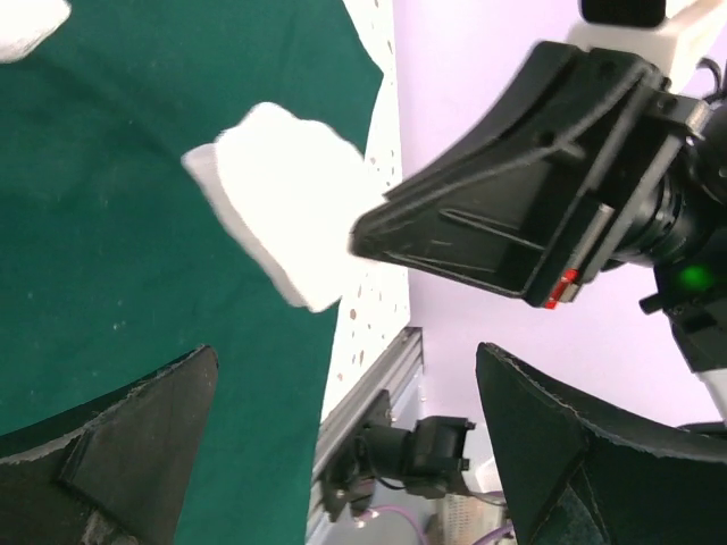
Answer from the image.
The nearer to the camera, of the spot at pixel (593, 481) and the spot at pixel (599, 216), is the spot at pixel (593, 481).
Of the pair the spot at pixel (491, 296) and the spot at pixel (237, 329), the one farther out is the spot at pixel (491, 296).
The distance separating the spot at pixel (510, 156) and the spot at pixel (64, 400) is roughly 24.7 centimeters.
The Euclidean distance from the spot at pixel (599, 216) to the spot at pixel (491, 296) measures 60.7 centimeters.
